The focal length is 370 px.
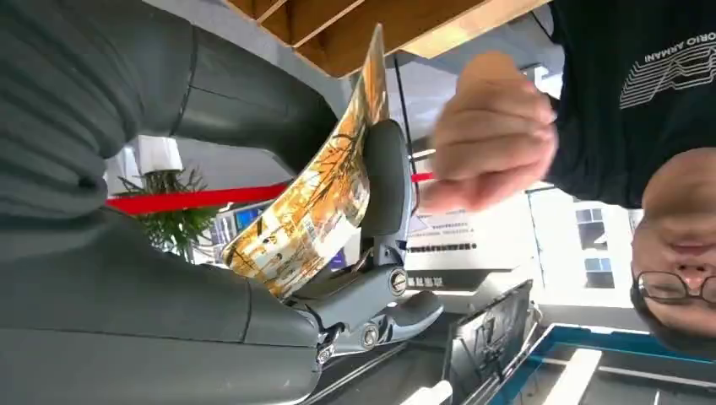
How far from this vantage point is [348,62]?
235mm

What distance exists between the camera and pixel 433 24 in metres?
0.20

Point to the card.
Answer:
(312, 211)
